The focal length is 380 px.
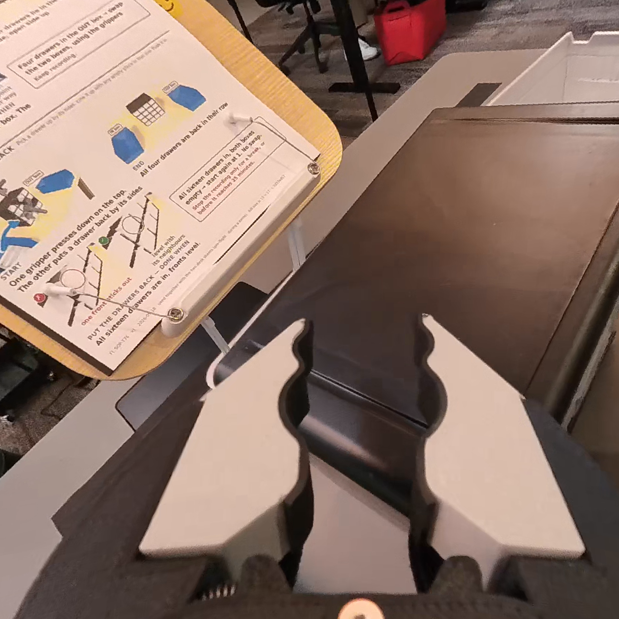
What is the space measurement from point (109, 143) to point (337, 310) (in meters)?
0.281

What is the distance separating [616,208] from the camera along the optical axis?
16.9 centimetres

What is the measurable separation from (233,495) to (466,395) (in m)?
0.057

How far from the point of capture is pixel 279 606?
0.047m

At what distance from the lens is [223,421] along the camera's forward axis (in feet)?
0.287

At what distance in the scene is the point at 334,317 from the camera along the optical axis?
0.199 meters

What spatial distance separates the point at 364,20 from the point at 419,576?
11.629 feet

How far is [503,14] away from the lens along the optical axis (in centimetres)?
258.2

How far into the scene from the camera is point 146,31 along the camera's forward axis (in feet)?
1.342

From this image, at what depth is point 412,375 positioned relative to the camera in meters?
0.157

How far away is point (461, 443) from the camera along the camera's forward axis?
0.073 m

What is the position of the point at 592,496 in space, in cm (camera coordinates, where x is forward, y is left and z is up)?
(5.9, -5.2, -3.4)

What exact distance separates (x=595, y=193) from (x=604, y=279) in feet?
0.187

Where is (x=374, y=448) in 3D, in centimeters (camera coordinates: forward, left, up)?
(14.3, -2.7, -5.7)

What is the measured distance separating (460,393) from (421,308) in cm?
9.4

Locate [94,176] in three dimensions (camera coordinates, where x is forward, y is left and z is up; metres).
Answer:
(0.362, 0.169, 0.102)

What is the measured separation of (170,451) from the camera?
0.080 metres
